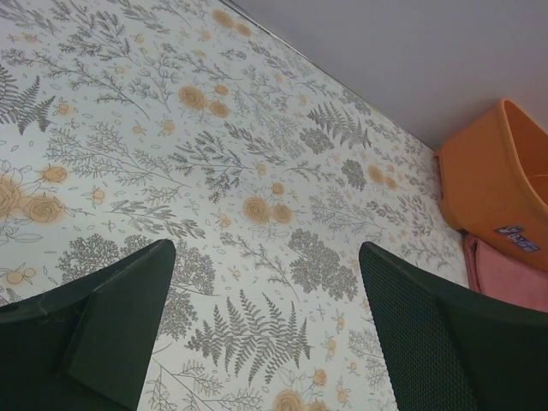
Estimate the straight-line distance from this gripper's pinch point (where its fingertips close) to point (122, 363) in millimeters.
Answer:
71

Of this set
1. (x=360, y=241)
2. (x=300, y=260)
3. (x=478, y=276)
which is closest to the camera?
(x=300, y=260)

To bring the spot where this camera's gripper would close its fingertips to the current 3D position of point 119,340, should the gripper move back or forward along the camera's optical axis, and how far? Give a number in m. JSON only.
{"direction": "back", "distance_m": 0.051}

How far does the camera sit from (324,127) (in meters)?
0.60

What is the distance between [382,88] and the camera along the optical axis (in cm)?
71.5

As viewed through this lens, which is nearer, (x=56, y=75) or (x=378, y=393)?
(x=56, y=75)

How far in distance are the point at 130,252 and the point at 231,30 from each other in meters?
0.42

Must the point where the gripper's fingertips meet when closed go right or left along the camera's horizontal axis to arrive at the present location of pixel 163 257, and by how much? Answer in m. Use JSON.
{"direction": "left", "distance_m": 0.042}

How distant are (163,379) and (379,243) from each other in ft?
1.27

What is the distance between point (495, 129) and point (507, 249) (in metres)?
0.25

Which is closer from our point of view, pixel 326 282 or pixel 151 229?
pixel 151 229

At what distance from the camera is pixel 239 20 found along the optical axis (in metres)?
0.59

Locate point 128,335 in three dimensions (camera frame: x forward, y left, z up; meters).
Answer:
(0.104, 0.043, -0.039)

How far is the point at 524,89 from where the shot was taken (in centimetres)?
67.2

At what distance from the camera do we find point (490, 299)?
8.2 centimetres

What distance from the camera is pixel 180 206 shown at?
39.3cm

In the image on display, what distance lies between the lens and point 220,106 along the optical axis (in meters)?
0.49

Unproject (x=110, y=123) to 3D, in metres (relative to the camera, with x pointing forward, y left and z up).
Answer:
(0.387, 0.183, 0.099)

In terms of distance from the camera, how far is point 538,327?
0.05 meters

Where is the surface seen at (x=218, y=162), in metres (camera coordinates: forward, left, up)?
(0.448, 0.065, 0.062)

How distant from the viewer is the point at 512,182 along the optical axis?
57.5 cm

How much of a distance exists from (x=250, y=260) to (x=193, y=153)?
6.09 inches

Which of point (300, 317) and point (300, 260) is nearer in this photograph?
point (300, 317)

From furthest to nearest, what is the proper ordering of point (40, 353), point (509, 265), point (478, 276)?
point (509, 265) → point (478, 276) → point (40, 353)

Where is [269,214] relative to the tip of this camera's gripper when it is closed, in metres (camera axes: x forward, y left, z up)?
(0.310, -0.004, 0.010)

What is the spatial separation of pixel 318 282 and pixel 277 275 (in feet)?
0.22

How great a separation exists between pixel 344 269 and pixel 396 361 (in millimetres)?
394
